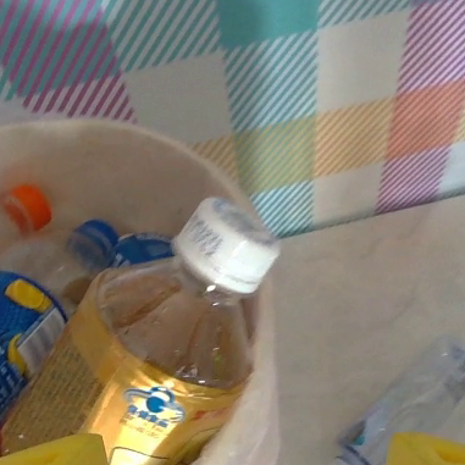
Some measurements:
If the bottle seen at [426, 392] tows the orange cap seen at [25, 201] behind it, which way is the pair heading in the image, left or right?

right

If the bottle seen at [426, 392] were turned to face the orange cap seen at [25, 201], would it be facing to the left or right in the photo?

left

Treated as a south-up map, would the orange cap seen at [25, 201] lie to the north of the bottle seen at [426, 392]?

no

